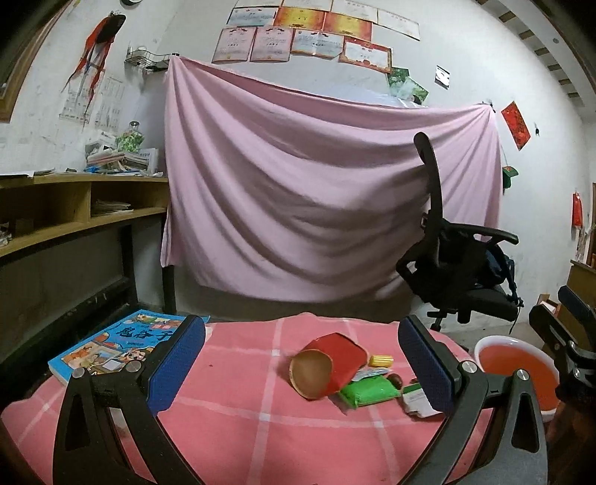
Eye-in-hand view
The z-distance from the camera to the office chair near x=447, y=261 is 626 millimeters.
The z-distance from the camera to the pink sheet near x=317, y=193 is 938 millimeters.
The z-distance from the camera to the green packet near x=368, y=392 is 188 millimeters.
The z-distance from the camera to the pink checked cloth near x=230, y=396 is 181 millimeters.
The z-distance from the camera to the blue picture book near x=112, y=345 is 189 millimeters.
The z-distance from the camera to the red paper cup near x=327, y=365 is 188 millimeters.
